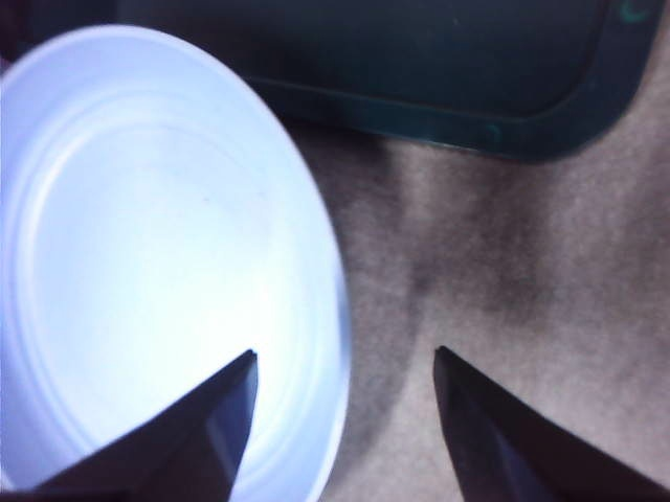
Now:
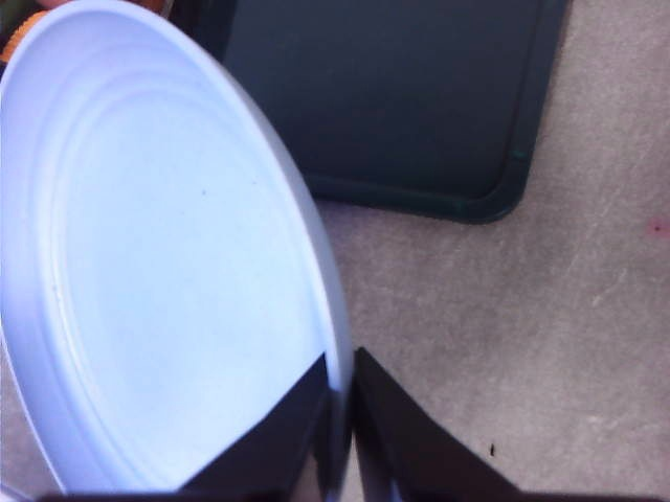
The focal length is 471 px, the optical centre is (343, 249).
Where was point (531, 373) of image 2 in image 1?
[611, 444]
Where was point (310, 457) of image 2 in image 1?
on the gripper
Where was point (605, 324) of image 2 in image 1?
out of view
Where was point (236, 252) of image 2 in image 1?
out of view
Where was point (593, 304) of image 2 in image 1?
out of view
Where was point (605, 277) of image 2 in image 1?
out of view
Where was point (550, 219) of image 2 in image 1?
out of view
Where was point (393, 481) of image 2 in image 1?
on the gripper
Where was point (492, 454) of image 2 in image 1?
out of view
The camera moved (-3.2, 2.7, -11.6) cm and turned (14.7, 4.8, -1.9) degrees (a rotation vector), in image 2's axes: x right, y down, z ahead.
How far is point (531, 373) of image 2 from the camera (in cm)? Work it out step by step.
Match in image 1: (611, 444)
Lens distortion: small
Without the rotation = (611, 444) rotated by (-14.7, -4.8, 1.9) degrees = (588, 602)
Shift in y = 602 − 373 = 229 px
Pixels from centre = 602 − 249 = 353 px
Depth = (focal length × move down − pixels from centre × move ahead) / shift = (471 × 2.7 − 353 × (-11.6)) / 229 = (1271.7 − (-4094.8)) / 229 = 5366.5 / 229 = 23.4 cm
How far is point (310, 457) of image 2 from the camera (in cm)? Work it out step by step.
Match in image 1: it moves with the camera, so can't triangulate
Depth ≈ 7.9 cm
